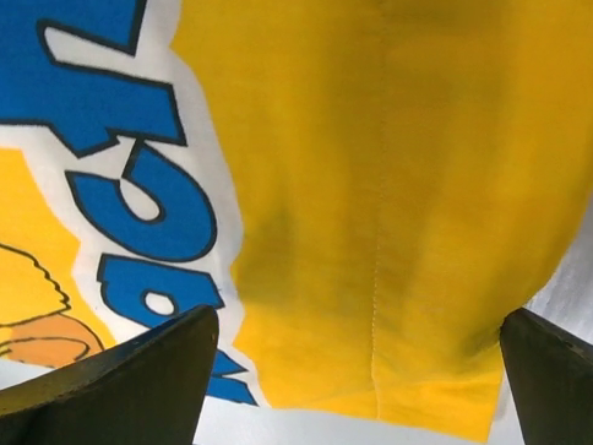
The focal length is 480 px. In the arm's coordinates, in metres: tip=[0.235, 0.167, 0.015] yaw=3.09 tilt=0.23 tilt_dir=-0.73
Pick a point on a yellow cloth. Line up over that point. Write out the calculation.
Yellow cloth: at (417, 101)
Where the gripper would land: (359, 307)
Gap right in the image ≈ 0.012 m
Gap up in the image ≈ 0.070 m
Image right, in the arm's axes = (cos(yaw), sin(yaw)) = (cos(3.09), sin(3.09)) = (-0.999, 0.052)
Image up, in the arm's axes = (-sin(yaw), cos(yaw)) = (-0.052, -0.999)
Move = gap right × image right + gap up × image up = 0.012 × (-0.999, 0.052) + 0.070 × (-0.052, -0.999) = (-0.016, -0.069) m
Goal = tip + move = (0.235, 0.167) + (-0.016, -0.069) = (0.219, 0.098) m
Length of the move = √((-0.016)² + (-0.069)²) = 0.071 m
Lined up to begin with (within 0.02 m)? 0.071 ≥ 0.02, so no
